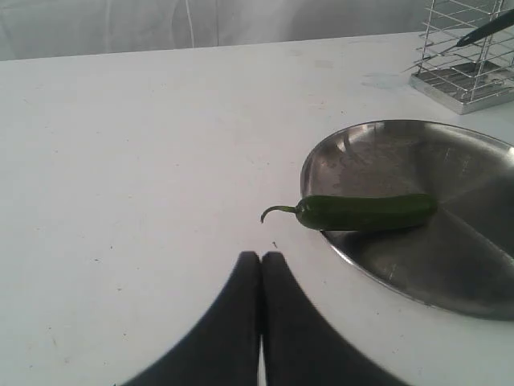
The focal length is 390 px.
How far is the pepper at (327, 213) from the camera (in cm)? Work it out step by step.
Actual span ~ 14.7 cm
Edge pixels: (262, 214), (433, 212)
Span in pixels = sqrt((433 - 262)**2 + (214 - 212)**2) = 171 px
Depth = focal length * actual span / span in pixels = 390 * 14.7 / 171 = 33.5 cm
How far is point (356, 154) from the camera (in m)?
0.427
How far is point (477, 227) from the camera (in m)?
0.340
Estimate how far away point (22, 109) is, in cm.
51.7
